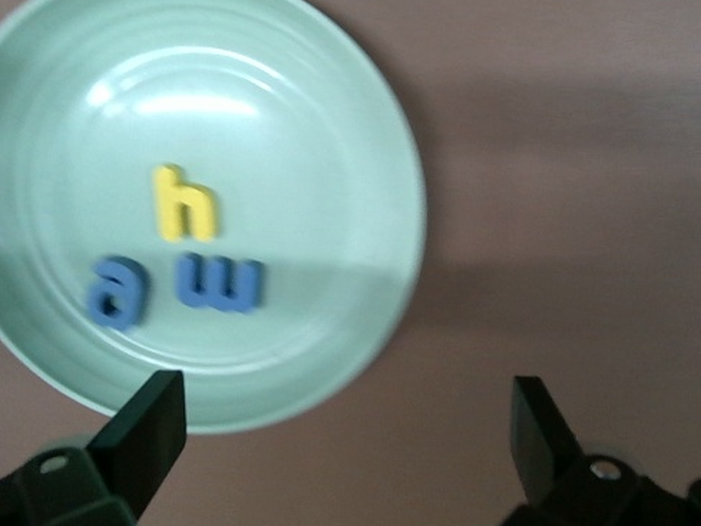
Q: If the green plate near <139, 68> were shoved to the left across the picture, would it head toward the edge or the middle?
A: The edge
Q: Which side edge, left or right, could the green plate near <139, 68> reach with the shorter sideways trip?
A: Left
